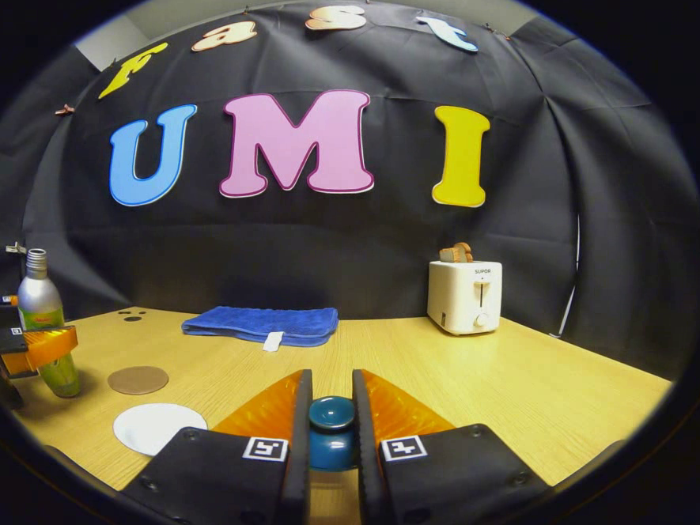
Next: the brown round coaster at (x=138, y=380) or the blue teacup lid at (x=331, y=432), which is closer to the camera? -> blue teacup lid
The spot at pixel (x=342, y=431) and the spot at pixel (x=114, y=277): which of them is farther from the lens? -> spot at pixel (x=114, y=277)
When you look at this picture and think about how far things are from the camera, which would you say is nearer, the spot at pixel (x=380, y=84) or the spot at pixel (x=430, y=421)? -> spot at pixel (x=430, y=421)
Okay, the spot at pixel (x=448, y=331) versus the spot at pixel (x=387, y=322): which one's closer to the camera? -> spot at pixel (x=448, y=331)
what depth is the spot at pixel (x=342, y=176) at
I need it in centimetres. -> 57.7
